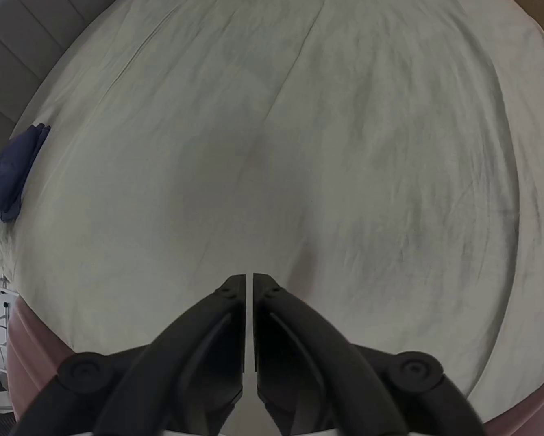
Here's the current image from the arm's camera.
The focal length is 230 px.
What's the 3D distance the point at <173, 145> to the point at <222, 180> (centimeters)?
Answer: ~6.2 centimeters
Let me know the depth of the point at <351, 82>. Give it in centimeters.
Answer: Roughly 16.7 centimeters.
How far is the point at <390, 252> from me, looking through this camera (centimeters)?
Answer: Maybe 13.4 centimeters.
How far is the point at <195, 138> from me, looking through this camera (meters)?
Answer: 0.179 meters.
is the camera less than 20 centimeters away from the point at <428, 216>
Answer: Yes.
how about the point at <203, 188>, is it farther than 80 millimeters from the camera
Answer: Yes.
